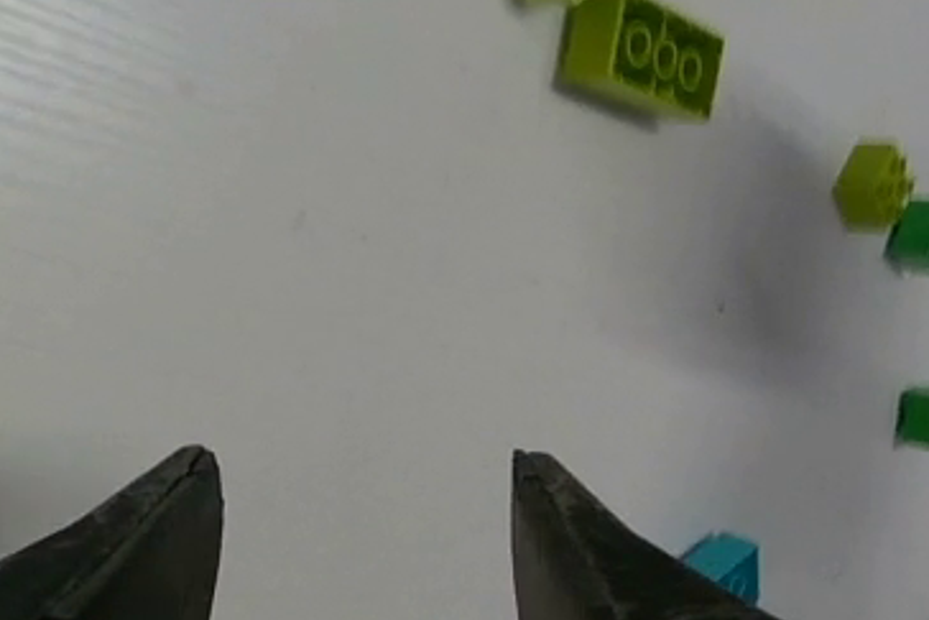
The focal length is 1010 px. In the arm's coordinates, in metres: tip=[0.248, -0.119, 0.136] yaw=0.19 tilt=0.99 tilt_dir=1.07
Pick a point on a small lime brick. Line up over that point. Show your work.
Small lime brick: pixel (874, 182)
Where the gripper would land: (16, 358)
Error right in the image ≈ 0.403 m
Error up in the image ≈ 0.039 m
Image right, in the arm's axes = (cos(yaw), sin(yaw)) = (cos(0.19), sin(0.19)) = (0.982, 0.189)
Image up, in the arm's axes = (-sin(yaw), cos(yaw)) = (-0.189, 0.982)
Move = error right × image right + error up × image up = 0.403 × (0.982, 0.189) + 0.039 × (-0.189, 0.982) = (0.388, 0.114) m
Target = tip + move = (0.248, -0.119) + (0.388, 0.114) = (0.636, -0.005) m
Length of the move = √(0.388² + 0.114²) = 0.404 m
Already lined up (within 0.02 m)? 0.404 ≥ 0.02, so no
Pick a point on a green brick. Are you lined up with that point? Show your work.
Green brick: pixel (636, 54)
Where the gripper would land: (16, 358)
Error right in the image ≈ 0.207 m
Error up in the image ≈ 0.082 m
Image right, in the arm's axes = (cos(yaw), sin(yaw)) = (cos(0.19), sin(0.19)) = (0.982, 0.189)
Image up, in the arm's axes = (-sin(yaw), cos(yaw)) = (-0.189, 0.982)
Move = error right × image right + error up × image up = 0.207 × (0.982, 0.189) + 0.082 × (-0.189, 0.982) = (0.188, 0.120) m
Target = tip + move = (0.248, -0.119) + (0.188, 0.120) = (0.436, 0.001) m
Length of the move = √(0.188² + 0.120²) = 0.223 m
Lined up (within 0.02 m)? 0.223 ≥ 0.02, so no
